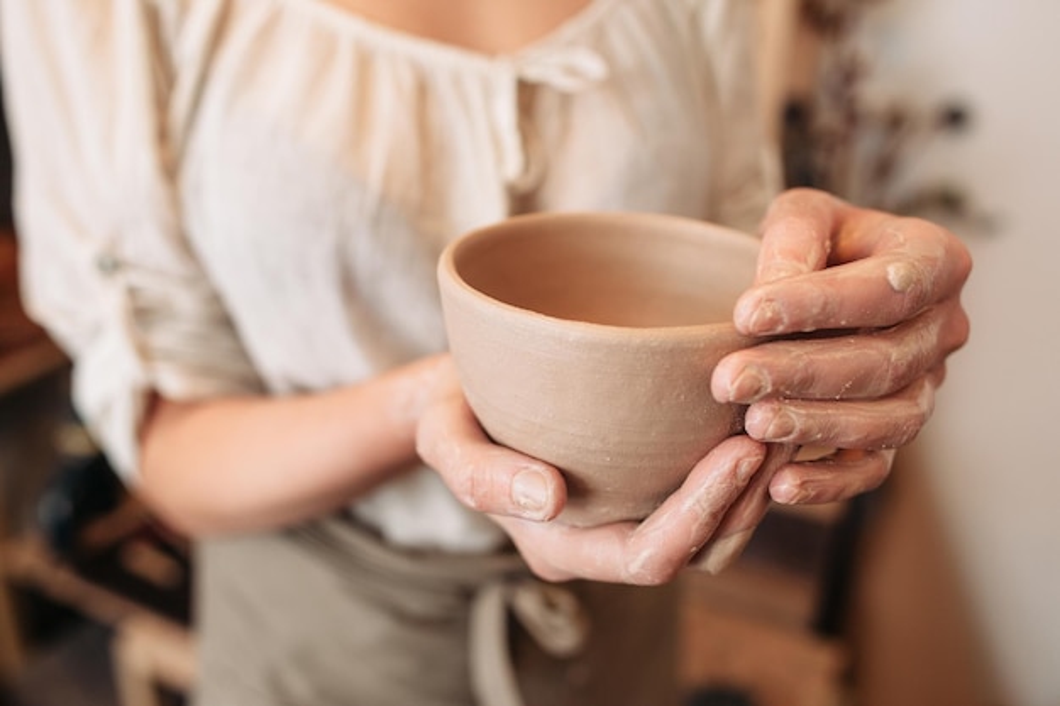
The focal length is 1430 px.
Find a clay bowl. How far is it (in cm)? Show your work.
Location: (598, 346)
Edges: (507, 220), (686, 474)
Size in the image = sqrt((686 - 507)^2 + (474 - 220)^2) = 311 px
Actual size ≈ 10.7 cm
Distance = focal length * actual size / size in the image = 1430 * 10.7 / 311 = 49.2 cm
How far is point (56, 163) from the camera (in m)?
0.67
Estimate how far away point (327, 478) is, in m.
0.64
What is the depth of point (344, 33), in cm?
63.8
